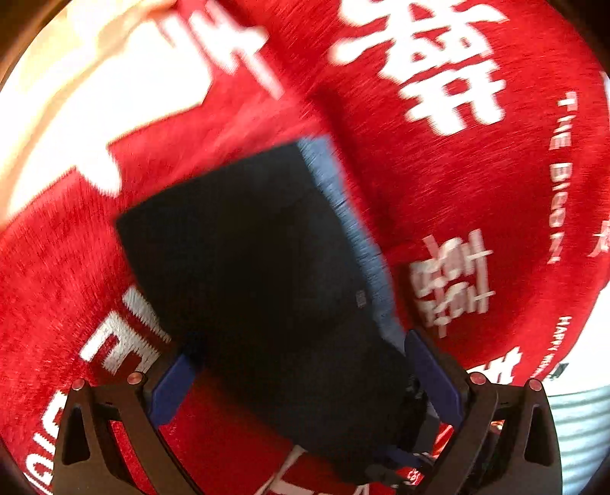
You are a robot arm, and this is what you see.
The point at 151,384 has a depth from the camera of 6.1 centimetres.
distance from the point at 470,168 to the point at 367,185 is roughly 13.3 centimetres
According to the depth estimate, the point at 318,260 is 18.5 centimetres from the camera.
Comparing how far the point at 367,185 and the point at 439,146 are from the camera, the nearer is the point at 439,146.
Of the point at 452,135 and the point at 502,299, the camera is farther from the point at 502,299.
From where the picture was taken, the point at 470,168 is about 20.9 centimetres away.
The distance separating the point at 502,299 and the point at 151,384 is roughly 48.4 centimetres.
